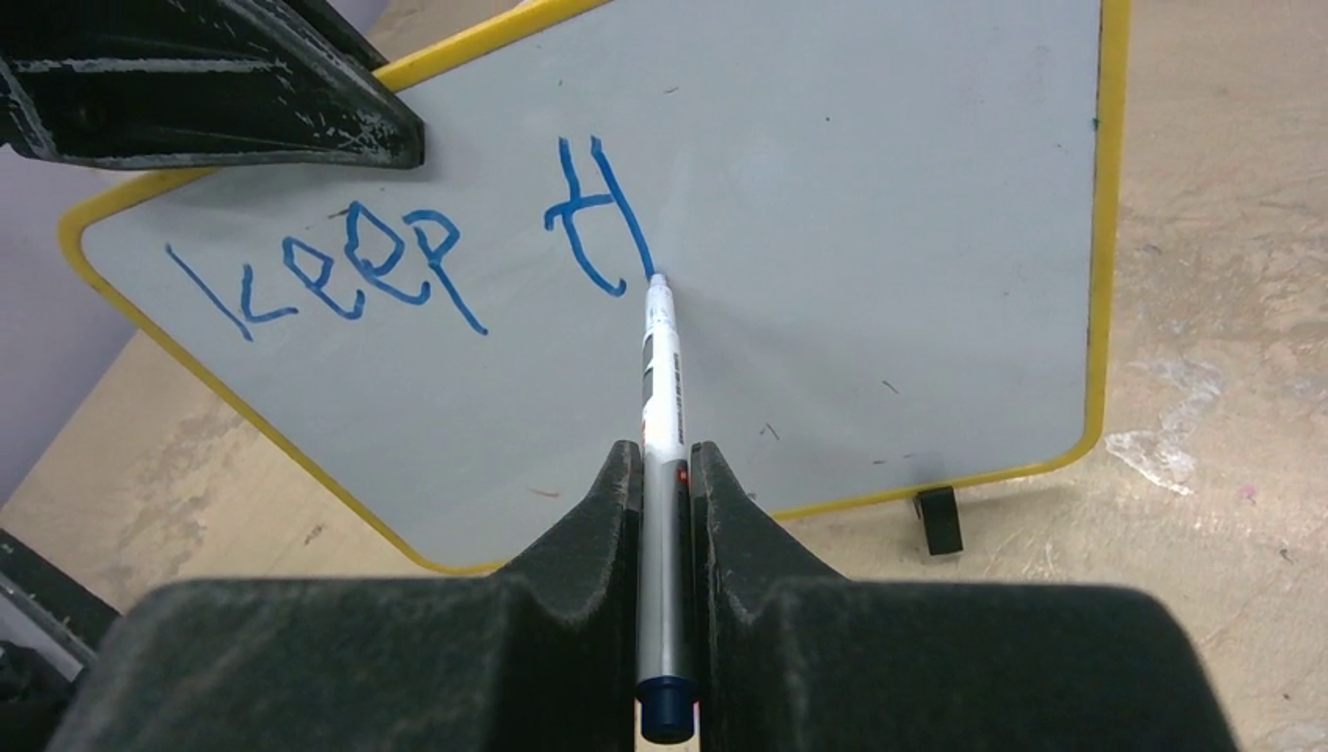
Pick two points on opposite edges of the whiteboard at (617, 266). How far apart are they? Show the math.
Real span ≈ 30.1 cm
Endpoints: (164, 345), (1114, 180)
Apparent span = √((1114 - 164)² + (345 - 180)²) = 964 px
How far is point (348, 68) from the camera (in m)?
0.161
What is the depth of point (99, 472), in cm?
52.2
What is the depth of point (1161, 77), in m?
0.341
